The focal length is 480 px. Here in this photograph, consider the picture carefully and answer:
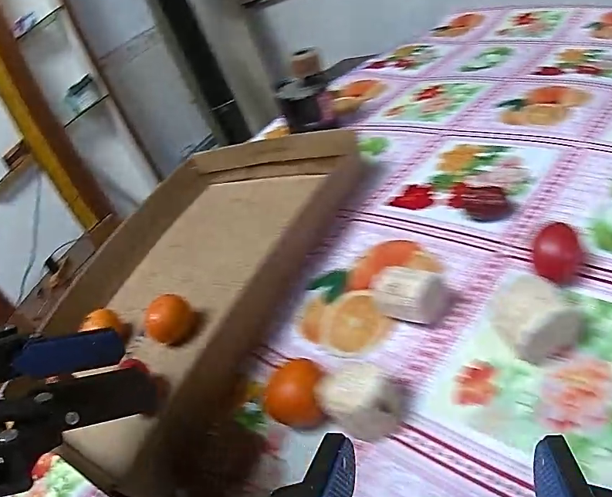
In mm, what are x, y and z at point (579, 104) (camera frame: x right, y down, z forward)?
(222, -133, 345)

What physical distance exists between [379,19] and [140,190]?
1362mm

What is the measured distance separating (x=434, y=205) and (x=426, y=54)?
0.367 m

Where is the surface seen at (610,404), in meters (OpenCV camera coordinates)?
(0.121, 0.062, 0.155)

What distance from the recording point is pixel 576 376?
0.173 meters

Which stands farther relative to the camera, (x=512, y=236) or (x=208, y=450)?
(x=512, y=236)

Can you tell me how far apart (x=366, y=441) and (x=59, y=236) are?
88.00 inches

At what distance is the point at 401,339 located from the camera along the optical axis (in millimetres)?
235

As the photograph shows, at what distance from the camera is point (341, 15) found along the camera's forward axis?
178.0cm

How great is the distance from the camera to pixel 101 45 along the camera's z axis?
1.959 meters

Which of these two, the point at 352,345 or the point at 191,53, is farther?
the point at 191,53

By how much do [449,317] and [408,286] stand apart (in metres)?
0.029

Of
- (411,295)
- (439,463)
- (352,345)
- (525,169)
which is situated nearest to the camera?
(439,463)

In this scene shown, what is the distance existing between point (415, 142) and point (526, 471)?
30.4 cm

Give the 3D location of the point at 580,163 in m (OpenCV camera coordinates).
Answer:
(0.182, -0.064, 0.282)

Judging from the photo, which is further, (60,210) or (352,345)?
(60,210)

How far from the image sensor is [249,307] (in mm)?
271

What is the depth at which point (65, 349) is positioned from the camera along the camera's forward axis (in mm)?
209

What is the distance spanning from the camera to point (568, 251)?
203 mm

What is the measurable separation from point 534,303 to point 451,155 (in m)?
0.204

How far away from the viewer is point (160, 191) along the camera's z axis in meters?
0.459

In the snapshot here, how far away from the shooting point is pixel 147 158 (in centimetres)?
209.7

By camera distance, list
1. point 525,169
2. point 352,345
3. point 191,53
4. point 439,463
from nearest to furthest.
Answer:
point 439,463, point 352,345, point 525,169, point 191,53
